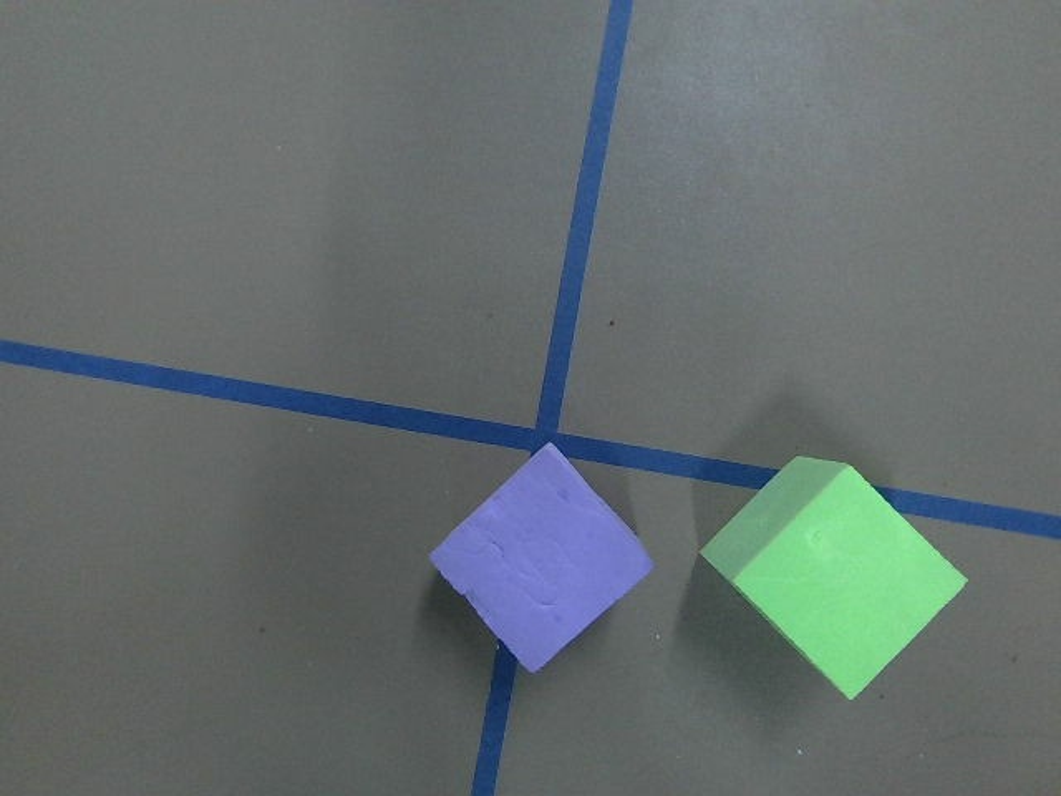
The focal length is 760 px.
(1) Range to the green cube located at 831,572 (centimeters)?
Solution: 27.4cm
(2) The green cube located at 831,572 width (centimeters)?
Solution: 7.9cm
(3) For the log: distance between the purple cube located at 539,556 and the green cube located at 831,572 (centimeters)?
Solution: 10.5cm
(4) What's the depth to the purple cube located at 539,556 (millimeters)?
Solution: 281mm
